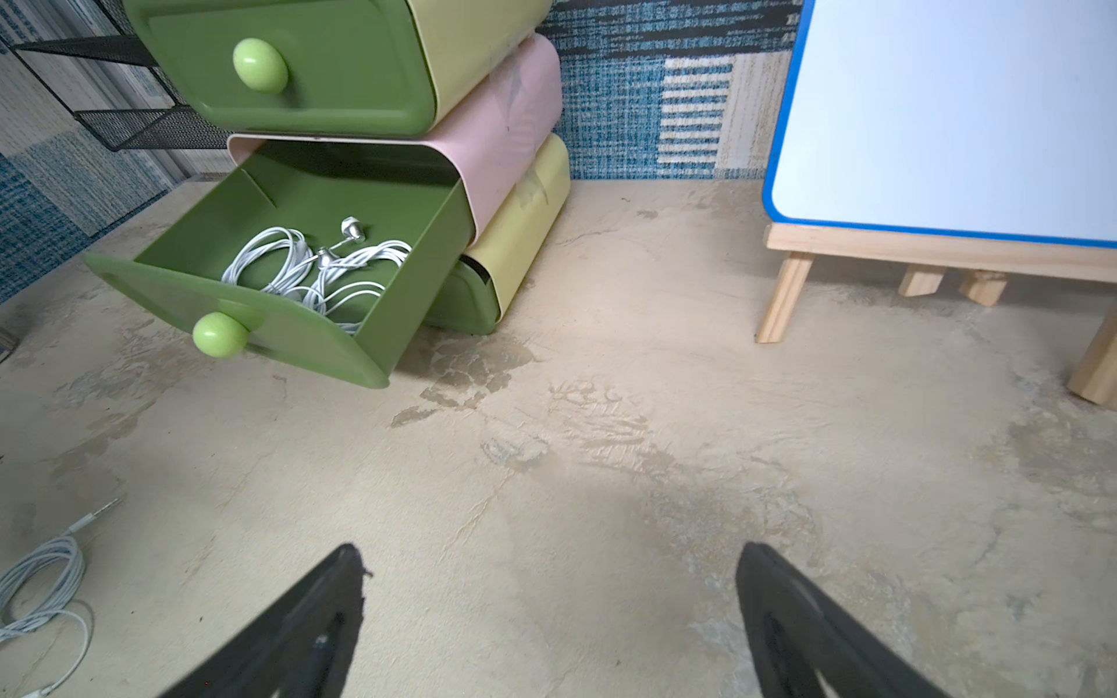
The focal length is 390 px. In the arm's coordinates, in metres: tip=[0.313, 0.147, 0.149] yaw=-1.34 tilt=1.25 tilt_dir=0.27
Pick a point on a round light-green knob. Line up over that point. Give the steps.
Round light-green knob: at (258, 61)
Where the gripper would land: (585, 668)
Gap right in the picture ≈ -0.157 m
Gap up in the picture ≈ 0.220 m
Picture right, in the arm's axes = (cos(yaw), sin(yaw)) = (cos(-1.34), sin(-1.34)) = (0.229, -0.973)
Picture up, in the arm's axes = (-sin(yaw), cos(yaw)) = (0.973, 0.229)
Move = gap right · picture right + gap up · picture up = -0.157 · (0.229, -0.973) + 0.220 · (0.973, 0.229) = (0.178, 0.203) m
Target = tip + move = (0.313, 0.147) + (0.178, 0.203) = (0.491, 0.350) m
Length of the move = √(0.178² + 0.203²) = 0.270 m
Lined up before the move (within 0.02 m)? 0.270 ≥ 0.02, so no
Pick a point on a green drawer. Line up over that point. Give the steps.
Green drawer: at (300, 185)
Where the gripper would land: (585, 668)
Gap right in the picture ≈ -0.229 m
Gap up in the picture ≈ 0.301 m
Picture right, in the arm's axes = (cos(yaw), sin(yaw)) = (cos(-1.34), sin(-1.34)) = (0.229, -0.973)
Picture up, in the arm's axes = (-sin(yaw), cos(yaw)) = (0.973, 0.229)
Move = gap right · picture right + gap up · picture up = -0.229 · (0.229, -0.973) + 0.301 · (0.973, 0.229) = (0.240, 0.292) m
Target = tip + move = (0.313, 0.147) + (0.240, 0.292) = (0.553, 0.439) m
Length of the move = √(0.240² + 0.292²) = 0.378 m
Lined up before the move (within 0.02 m)? 0.378 ≥ 0.02, so no
